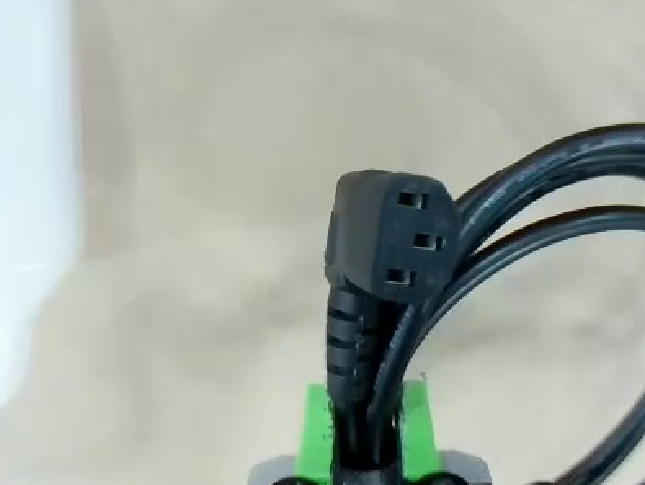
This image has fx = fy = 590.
Looking through the camera, point (113,289) is about 247mm away.
Between point (399,198) and point (178,41), the one more in the foreground is point (399,198).
The real-world distance between point (178,41) and point (317,266) is approximately 106mm.
Of point (2,67) and point (319,409), the more distant from the viewpoint is point (2,67).
